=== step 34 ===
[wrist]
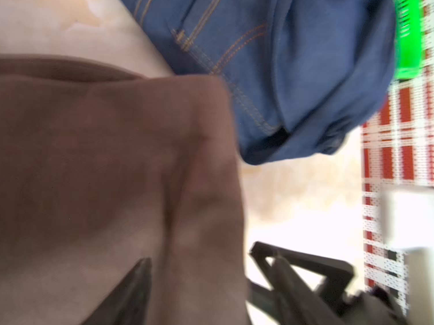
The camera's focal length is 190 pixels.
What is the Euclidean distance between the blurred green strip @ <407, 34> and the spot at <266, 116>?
37.5 cm
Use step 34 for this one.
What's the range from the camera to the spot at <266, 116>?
19.3 cm
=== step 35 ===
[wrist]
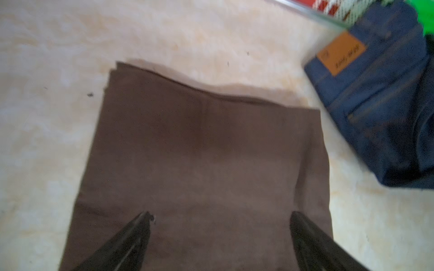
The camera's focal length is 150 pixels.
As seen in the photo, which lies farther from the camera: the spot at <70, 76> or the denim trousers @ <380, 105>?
The denim trousers @ <380, 105>
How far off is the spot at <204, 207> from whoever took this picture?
17.4 cm
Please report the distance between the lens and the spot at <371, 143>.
28.1 cm
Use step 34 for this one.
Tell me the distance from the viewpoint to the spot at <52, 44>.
14.0 cm
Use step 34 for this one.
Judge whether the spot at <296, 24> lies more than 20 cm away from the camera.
No
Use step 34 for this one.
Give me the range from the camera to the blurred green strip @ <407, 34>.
35.4 cm
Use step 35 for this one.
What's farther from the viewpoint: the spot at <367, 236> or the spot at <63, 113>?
The spot at <367, 236>
